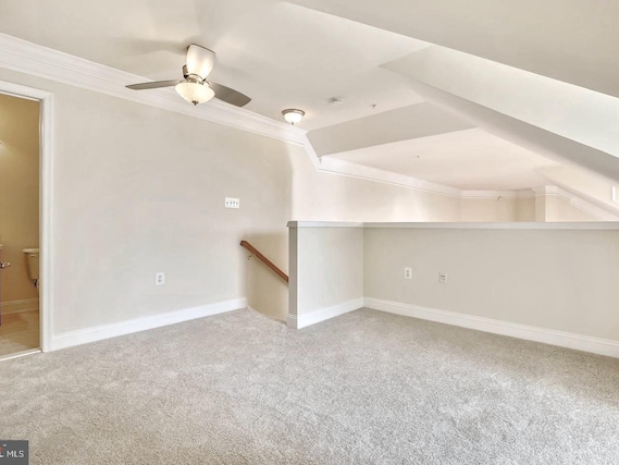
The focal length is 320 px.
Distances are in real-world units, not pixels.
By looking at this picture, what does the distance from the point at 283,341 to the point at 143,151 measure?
2.17 m

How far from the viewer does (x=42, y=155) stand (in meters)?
2.43

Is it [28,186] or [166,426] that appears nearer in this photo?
[166,426]

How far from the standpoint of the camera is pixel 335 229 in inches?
138

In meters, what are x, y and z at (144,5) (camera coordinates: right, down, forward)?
(-1.01, -1.38, 1.92)

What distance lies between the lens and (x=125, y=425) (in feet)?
5.00

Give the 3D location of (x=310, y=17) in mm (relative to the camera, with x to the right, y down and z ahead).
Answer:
(4, -1368, 2040)

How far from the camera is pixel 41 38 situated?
226 cm

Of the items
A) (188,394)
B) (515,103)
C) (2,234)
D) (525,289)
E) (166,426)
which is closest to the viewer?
(166,426)

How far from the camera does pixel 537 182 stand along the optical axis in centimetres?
714

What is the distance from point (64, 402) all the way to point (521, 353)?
122 inches

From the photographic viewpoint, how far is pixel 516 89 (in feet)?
7.23

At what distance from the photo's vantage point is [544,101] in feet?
7.03

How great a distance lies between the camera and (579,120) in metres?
2.10

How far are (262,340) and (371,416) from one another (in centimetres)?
132

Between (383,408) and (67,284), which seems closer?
(383,408)

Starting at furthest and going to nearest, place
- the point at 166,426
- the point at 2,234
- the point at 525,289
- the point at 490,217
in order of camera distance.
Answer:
the point at 490,217 → the point at 2,234 → the point at 525,289 → the point at 166,426

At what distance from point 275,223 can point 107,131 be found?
2.13 m

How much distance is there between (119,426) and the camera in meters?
1.51

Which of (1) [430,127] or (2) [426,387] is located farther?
(1) [430,127]

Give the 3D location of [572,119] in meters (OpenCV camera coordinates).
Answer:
(1.69, -0.73, 2.10)

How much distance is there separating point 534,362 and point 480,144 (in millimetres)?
2837

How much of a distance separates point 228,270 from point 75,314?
4.90 feet
